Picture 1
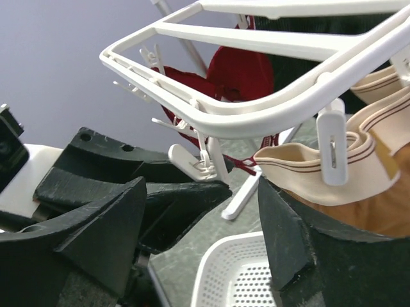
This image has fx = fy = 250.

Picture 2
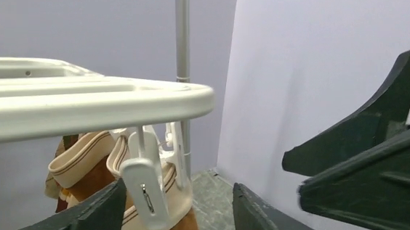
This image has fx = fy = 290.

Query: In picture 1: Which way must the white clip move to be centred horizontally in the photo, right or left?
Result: left
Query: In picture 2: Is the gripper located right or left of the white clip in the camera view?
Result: right
